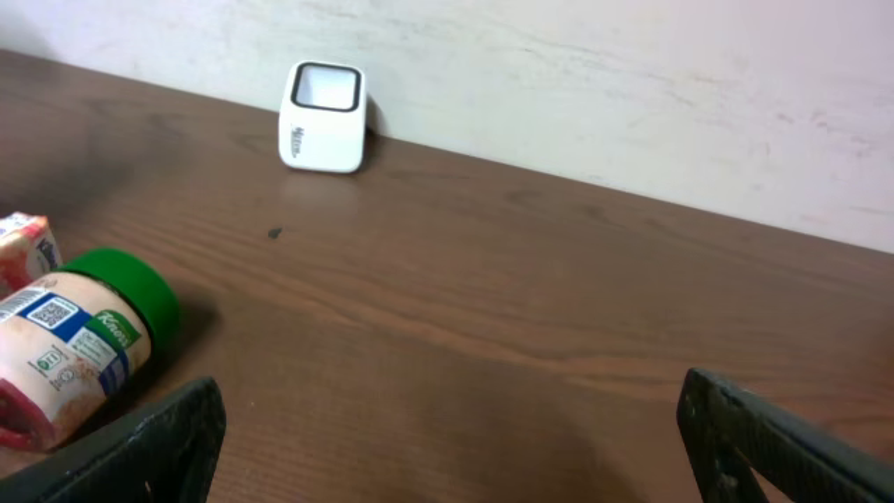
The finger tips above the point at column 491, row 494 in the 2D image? Yes.
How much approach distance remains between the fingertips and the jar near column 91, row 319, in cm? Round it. 11 centimeters.
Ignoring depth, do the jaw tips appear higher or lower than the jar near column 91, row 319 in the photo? Lower.
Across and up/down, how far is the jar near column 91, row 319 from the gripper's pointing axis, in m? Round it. 0.17 meters to the left, 0.05 meters down.
